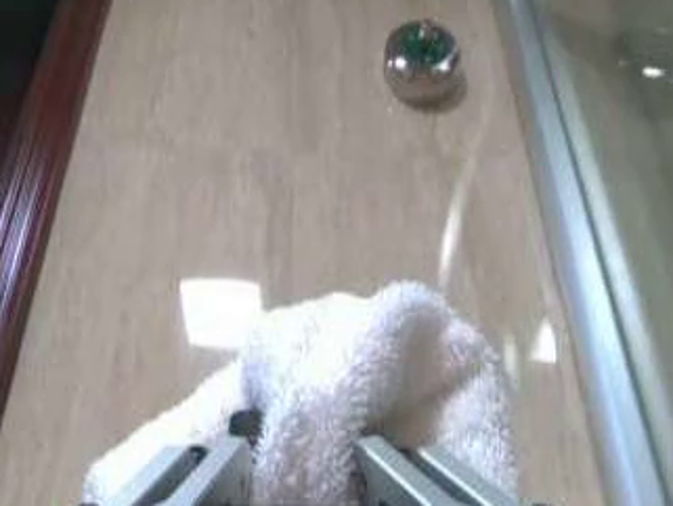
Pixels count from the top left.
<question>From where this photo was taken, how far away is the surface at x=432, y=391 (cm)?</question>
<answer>19.3 cm.</answer>
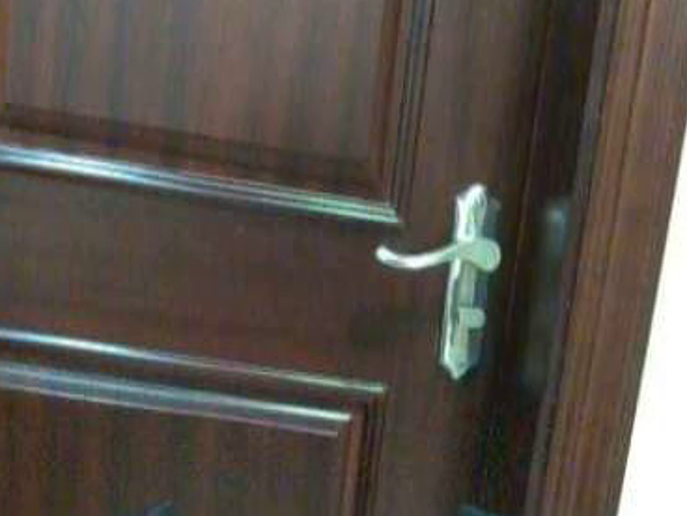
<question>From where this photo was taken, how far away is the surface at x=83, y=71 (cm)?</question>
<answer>58.6 cm.</answer>
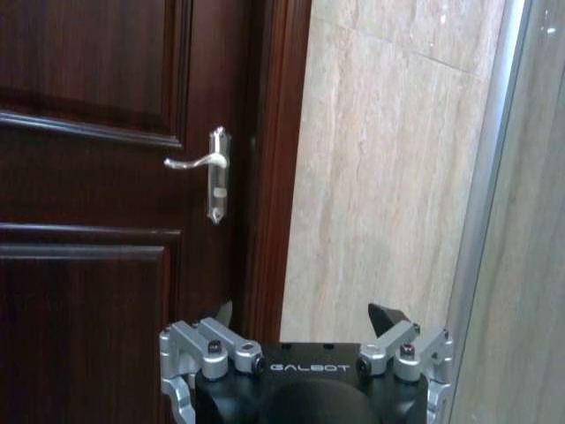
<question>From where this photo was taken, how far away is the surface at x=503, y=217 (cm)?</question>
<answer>71.0 cm.</answer>
